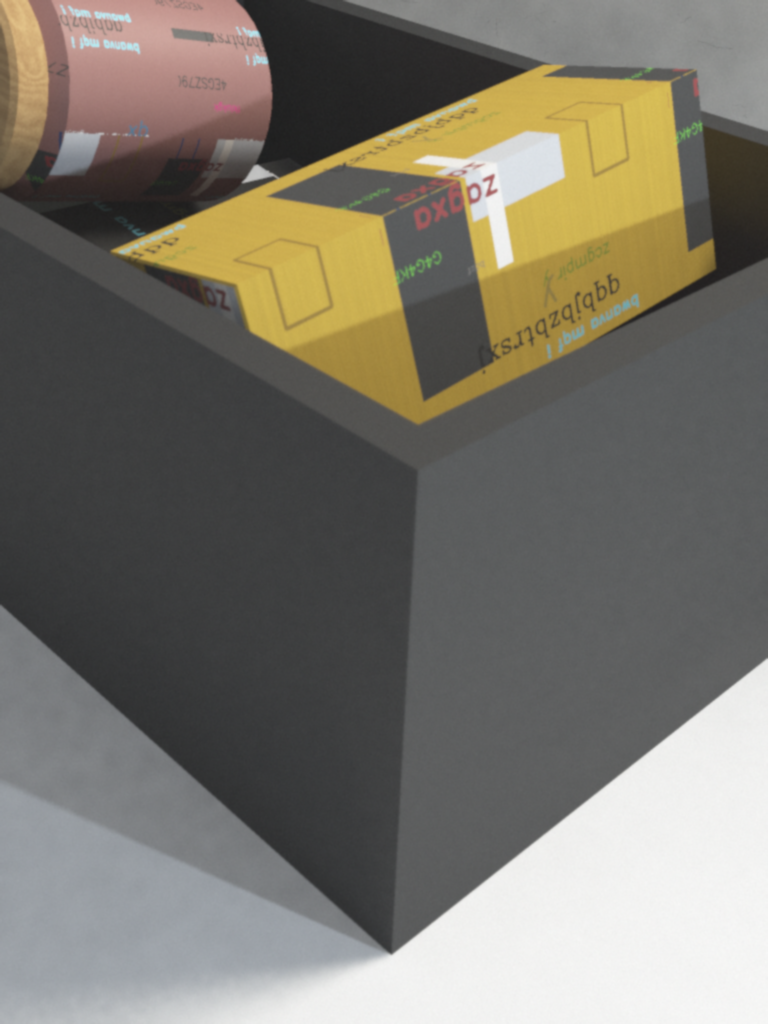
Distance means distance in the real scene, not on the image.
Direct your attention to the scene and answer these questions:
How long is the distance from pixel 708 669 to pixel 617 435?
15.0cm

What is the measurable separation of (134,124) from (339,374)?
0.156m

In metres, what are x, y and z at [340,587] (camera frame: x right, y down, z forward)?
(-0.011, 0.019, 0.338)

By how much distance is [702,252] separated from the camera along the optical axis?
0.481 metres

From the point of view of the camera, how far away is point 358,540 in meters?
0.324

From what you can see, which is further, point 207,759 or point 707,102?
point 707,102

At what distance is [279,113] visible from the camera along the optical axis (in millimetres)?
671

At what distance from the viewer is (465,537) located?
0.322m

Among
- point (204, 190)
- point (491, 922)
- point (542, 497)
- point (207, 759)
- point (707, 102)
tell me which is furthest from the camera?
point (707, 102)

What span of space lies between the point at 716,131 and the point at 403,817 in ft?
0.931

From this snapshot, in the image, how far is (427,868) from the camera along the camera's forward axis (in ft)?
1.262

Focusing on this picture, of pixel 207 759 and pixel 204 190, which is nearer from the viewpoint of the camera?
pixel 207 759

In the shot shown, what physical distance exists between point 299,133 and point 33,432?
290mm

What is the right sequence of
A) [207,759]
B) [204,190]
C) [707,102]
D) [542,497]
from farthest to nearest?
[707,102]
[204,190]
[207,759]
[542,497]

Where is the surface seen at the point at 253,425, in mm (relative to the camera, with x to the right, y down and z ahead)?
(-33, -22, 338)

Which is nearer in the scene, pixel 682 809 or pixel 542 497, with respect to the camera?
pixel 542 497

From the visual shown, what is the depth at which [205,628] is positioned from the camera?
40.1 centimetres

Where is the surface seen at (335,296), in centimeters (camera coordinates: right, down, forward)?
(-1.4, -6.2, 38.4)

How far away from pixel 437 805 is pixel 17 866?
5.47 inches

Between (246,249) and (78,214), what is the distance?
0.168 meters

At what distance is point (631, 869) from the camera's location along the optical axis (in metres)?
0.422

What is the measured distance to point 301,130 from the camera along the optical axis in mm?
664

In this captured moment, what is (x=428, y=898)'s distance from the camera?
39.4 cm
